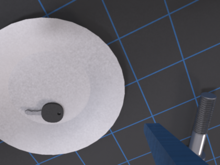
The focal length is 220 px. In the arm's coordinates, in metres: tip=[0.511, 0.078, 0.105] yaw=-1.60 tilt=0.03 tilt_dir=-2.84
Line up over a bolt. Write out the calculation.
Bolt: pixel (202, 123)
Going straight down, the gripper lands at: (55, 51)
Error right in the picture ≈ 0.166 m
Error up in the picture ≈ -0.083 m
Picture right, in the arm's axes = (cos(yaw), sin(yaw)) = (cos(-1.60), sin(-1.60)) = (-0.029, -1.000)
Picture up, in the arm's axes = (-sin(yaw), cos(yaw)) = (1.000, -0.029)
Move = error right · picture right + error up · picture up = 0.166 · (-0.029, -1.000) + (-0.083) · (1.000, -0.029) = (-0.088, -0.164) m
Goal = tip + move = (0.511, 0.078) + (-0.088, -0.164) = (0.423, -0.086) m
Length of the move = √((-0.088)² + (-0.164)²) = 0.186 m
Already lined up (within 0.02 m)? 0.186 ≥ 0.02, so no
